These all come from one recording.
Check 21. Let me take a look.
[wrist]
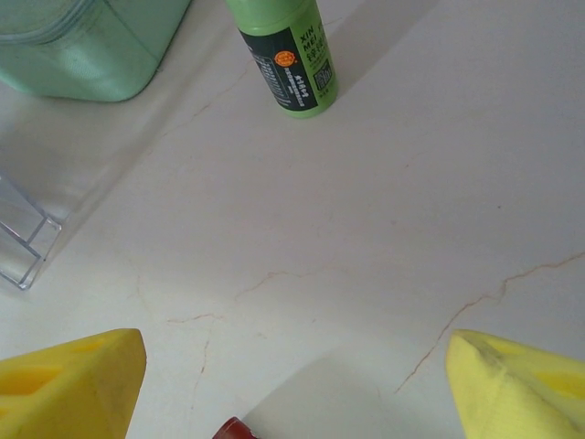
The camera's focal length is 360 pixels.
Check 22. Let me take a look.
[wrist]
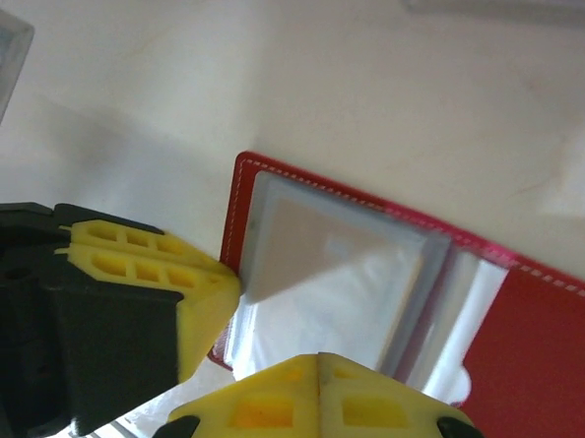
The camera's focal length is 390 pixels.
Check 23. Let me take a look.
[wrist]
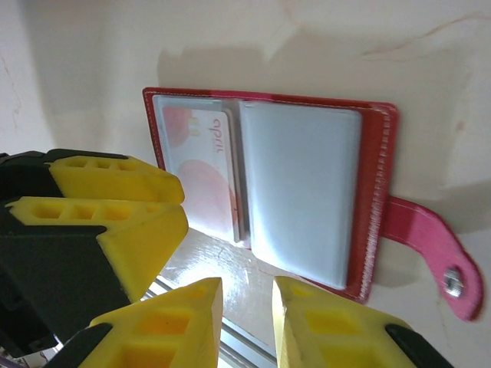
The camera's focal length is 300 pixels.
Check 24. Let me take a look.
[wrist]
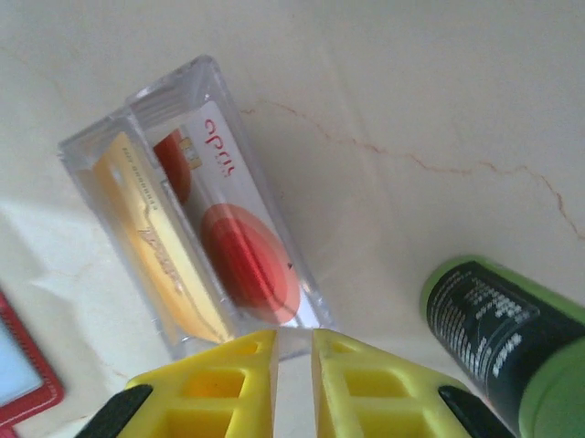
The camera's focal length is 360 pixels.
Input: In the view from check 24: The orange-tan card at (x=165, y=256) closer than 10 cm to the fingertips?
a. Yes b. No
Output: a. Yes
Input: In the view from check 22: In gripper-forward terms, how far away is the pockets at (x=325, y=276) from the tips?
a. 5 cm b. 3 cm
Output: a. 5 cm
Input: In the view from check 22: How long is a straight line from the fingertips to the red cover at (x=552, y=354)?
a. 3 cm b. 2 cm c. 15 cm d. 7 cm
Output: d. 7 cm
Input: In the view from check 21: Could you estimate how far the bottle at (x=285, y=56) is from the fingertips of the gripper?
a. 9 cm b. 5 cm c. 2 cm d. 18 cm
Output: d. 18 cm
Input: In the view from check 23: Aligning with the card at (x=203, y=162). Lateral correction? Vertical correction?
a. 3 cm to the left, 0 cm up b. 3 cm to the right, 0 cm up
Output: a. 3 cm to the left, 0 cm up
